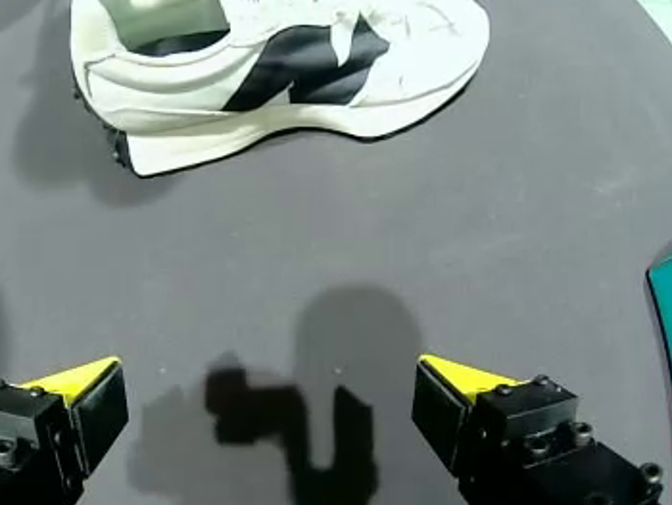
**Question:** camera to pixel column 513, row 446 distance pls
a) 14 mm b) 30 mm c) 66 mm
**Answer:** c

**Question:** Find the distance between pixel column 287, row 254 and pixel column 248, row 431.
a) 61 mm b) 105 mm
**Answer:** b

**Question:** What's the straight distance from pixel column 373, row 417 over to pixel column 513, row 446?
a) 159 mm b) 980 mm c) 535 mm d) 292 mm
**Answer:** a

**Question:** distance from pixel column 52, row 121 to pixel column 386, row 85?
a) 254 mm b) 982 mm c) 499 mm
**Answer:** a

